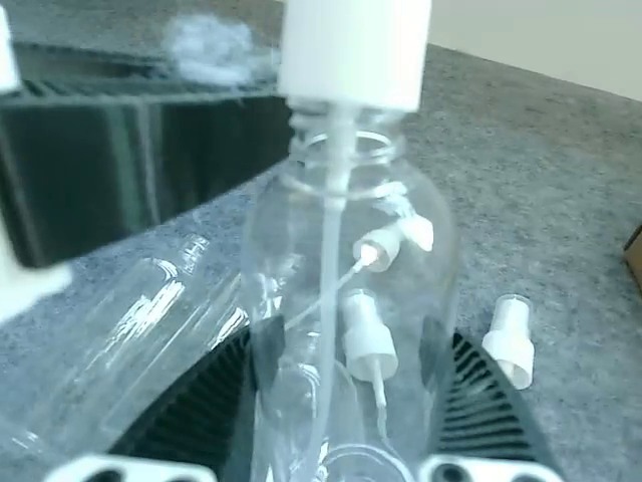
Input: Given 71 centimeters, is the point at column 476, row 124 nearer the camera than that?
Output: Yes
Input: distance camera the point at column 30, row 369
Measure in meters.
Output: About 0.205 meters
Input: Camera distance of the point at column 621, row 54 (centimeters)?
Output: About 36.4 centimeters
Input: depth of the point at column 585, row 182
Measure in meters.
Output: About 0.303 meters
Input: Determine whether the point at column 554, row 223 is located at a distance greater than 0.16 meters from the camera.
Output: Yes
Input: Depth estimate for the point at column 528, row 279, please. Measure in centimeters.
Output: About 24.6 centimeters
